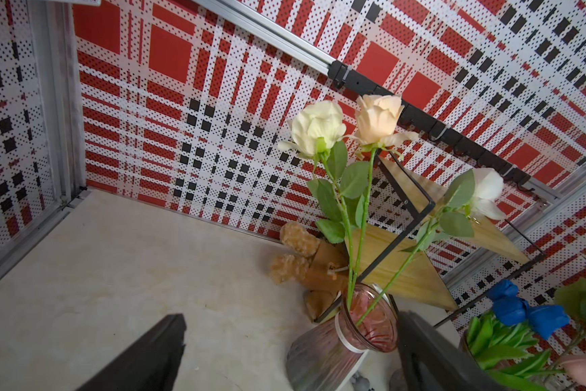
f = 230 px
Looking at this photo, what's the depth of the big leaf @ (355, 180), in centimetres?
25.8
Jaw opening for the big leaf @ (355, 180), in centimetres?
3.0
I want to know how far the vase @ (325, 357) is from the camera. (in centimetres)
37.0
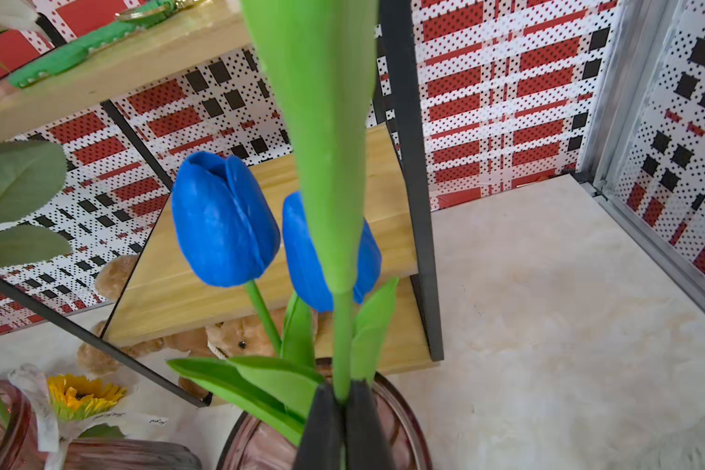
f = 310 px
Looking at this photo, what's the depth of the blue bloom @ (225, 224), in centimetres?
10.4
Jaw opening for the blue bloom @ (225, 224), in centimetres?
3.3
